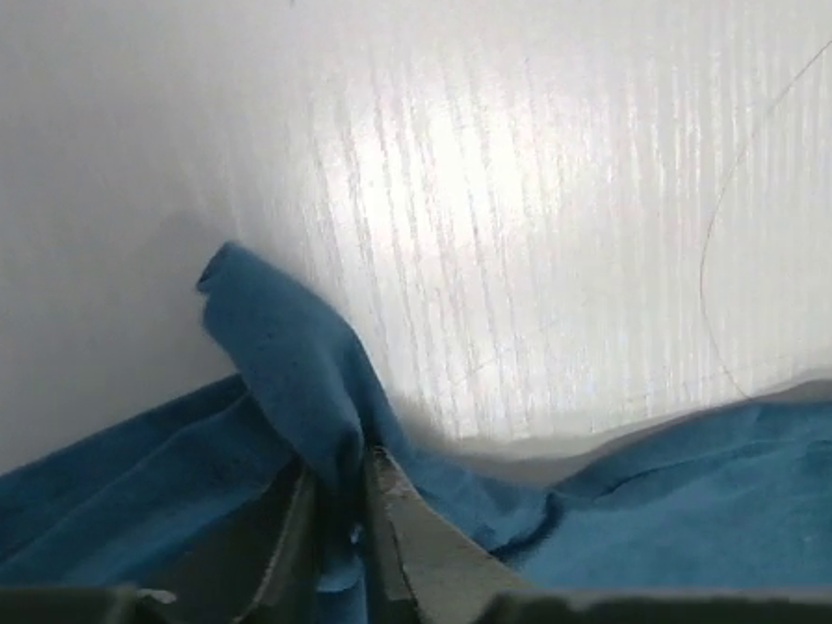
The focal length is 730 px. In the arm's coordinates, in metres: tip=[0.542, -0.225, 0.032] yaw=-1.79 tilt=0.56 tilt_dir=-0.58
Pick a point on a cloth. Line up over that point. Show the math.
Cloth: pixel (758, 494)
Spot straight below the gripper: (340, 461)
Error right in the image ≈ 0.111 m
Error up in the image ≈ -0.026 m
Image right, in the arm's axes = (cos(yaw), sin(yaw)) = (cos(-1.79), sin(-1.79)) = (-0.217, -0.976)
Image up, in the arm's axes = (-sin(yaw), cos(yaw)) = (0.976, -0.217)
Move = error right × image right + error up × image up = 0.111 × (-0.217, -0.976) + (-0.026) × (0.976, -0.217) = (-0.049, -0.103) m
Target = tip + move = (0.542, -0.225) + (-0.049, -0.103) = (0.493, -0.328) m
Distance to move = √((-0.049)² + (-0.103)²) = 0.114 m
Lined up already (within 0.02 m)? 0.114 ≥ 0.02, so no
